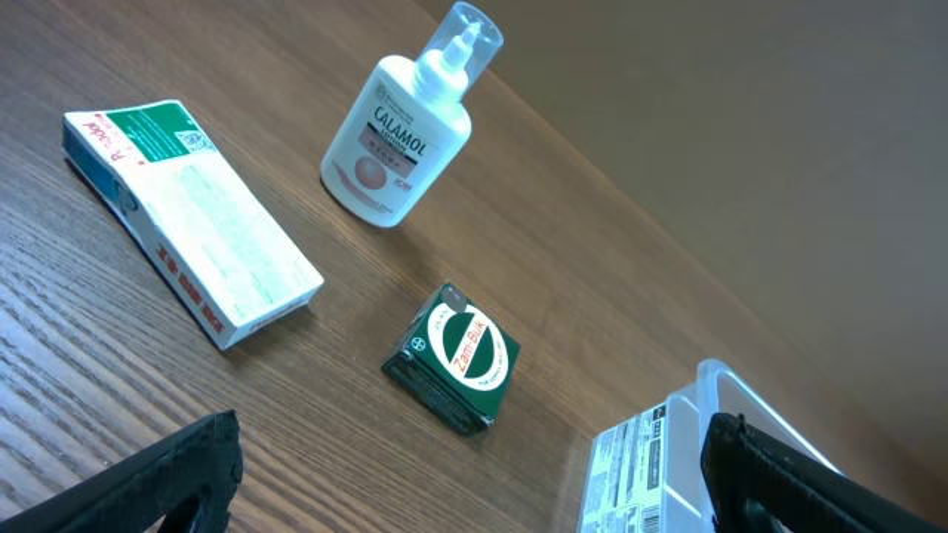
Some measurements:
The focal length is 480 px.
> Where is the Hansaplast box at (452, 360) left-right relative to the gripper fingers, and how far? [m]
left: 0.011 metres
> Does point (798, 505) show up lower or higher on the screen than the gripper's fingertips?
lower
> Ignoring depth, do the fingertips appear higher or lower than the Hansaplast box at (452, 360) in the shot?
lower
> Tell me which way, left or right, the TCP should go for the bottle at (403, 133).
left
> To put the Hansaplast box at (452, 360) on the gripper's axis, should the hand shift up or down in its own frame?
down
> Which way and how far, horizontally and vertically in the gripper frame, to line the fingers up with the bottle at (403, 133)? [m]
left: 0.038 metres; up: 0.023 metres
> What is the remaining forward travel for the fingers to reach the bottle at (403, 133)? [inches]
around 7.7 inches
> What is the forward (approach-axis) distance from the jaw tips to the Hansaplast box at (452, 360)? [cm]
around 13.5 centimetres
